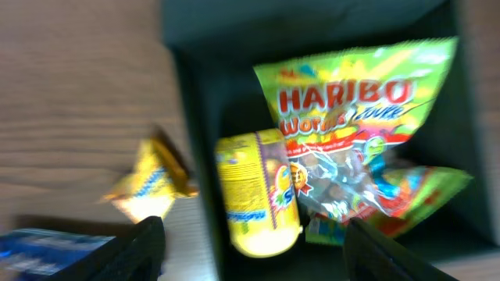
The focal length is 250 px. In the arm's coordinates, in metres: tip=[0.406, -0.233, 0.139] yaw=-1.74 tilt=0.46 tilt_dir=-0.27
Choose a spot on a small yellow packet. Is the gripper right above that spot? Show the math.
Small yellow packet: at (143, 195)
Spot straight below the gripper: (244, 188)
Offset right in the picture ≈ -0.079 m
Offset up in the picture ≈ -0.011 m
Picture right, in the arm's axes = (cos(yaw), sin(yaw)) = (cos(-1.74), sin(-1.74)) = (-0.168, -0.986)
Picture up, in the arm's axes = (-sin(yaw), cos(yaw)) = (0.986, -0.168)
Move = offset right × picture right + offset up × picture up = -0.079 × (-0.168, -0.986) + (-0.011) × (0.986, -0.168) = (0.002, 0.080) m
New position = tip + move = (0.406, -0.233) + (0.002, 0.080) = (0.408, -0.153) m
Length of the move = √(0.002² + 0.080²) = 0.080 m
Lined up (within 0.02 m)? 0.080 ≥ 0.02, so no
